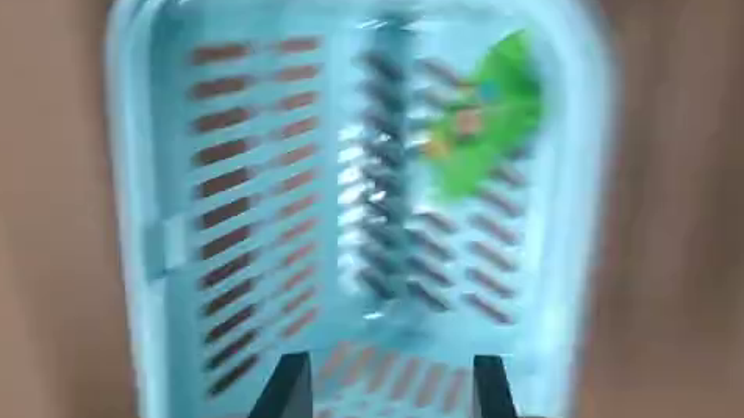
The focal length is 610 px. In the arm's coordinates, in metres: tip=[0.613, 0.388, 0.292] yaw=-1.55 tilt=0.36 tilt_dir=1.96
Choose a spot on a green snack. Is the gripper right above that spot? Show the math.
Green snack: pixel (493, 118)
Spot straight below the gripper: (553, 152)
Offset right in the image ≈ -0.034 m
Offset up in the image ≈ 0.027 m
Image right, in the arm's axes = (cos(yaw), sin(yaw)) = (cos(-1.55), sin(-1.55)) = (0.021, -1.000)
Image up, in the arm's axes = (-sin(yaw), cos(yaw)) = (1.000, 0.021)
Move = offset right × image right + offset up × image up = -0.034 × (0.021, -1.000) + 0.027 × (1.000, 0.021) = (0.026, 0.035) m
Goal = tip + move = (0.613, 0.388) + (0.026, 0.035) = (0.639, 0.423) m
Distance to move = √(0.026² + 0.035²) = 0.044 m
Lined up (within 0.02 m)? 0.044 ≥ 0.02, so no
